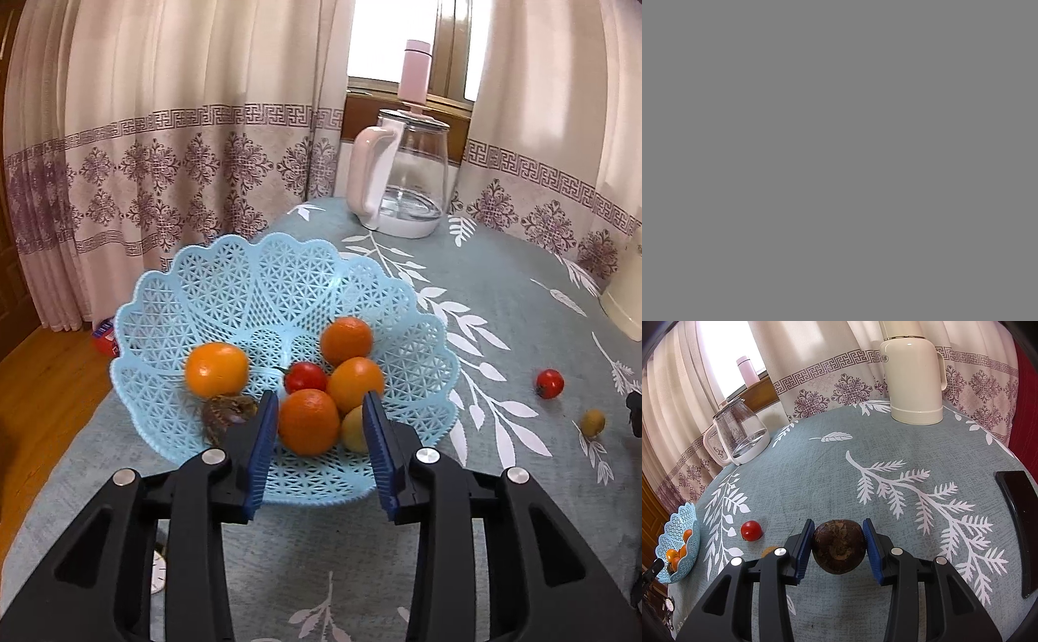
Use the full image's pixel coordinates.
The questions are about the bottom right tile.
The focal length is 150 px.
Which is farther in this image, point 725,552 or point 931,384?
point 931,384

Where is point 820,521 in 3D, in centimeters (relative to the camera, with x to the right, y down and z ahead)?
(-2.0, 4.3, 16.7)

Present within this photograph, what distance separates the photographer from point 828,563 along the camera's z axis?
9.5cm

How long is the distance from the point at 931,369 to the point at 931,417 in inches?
4.06

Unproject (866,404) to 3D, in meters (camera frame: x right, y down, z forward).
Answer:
(0.081, -0.231, 0.395)

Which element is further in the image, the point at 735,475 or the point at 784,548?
the point at 735,475

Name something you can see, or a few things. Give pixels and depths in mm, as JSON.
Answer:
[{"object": "bench", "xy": [890, 444], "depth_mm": 229}, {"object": "large dark-brown wrinkled round fruit", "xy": [839, 546], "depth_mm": 98}]

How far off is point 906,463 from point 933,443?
0.238 feet

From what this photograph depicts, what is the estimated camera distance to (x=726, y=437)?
1.148ft

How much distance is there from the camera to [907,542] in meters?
0.12

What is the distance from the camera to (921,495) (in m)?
0.15

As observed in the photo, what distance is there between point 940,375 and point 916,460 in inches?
10.02

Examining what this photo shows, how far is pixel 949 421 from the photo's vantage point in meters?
0.23

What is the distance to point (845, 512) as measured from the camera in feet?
0.55

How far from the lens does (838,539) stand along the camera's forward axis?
100 mm

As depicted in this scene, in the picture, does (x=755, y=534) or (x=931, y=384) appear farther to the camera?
(x=931, y=384)

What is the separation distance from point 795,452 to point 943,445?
0.28 metres

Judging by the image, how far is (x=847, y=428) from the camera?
1.043 feet
